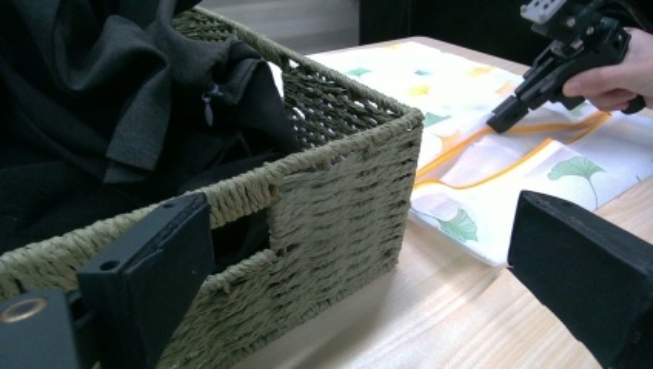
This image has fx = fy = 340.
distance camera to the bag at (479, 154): 14.0 inches
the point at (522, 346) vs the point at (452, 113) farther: the point at (452, 113)
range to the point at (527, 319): 8.4 inches
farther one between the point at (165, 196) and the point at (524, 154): the point at (524, 154)
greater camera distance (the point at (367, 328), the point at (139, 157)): the point at (367, 328)
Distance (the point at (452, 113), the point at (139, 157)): 15.2 inches
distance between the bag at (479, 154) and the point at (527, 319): 7.5 inches
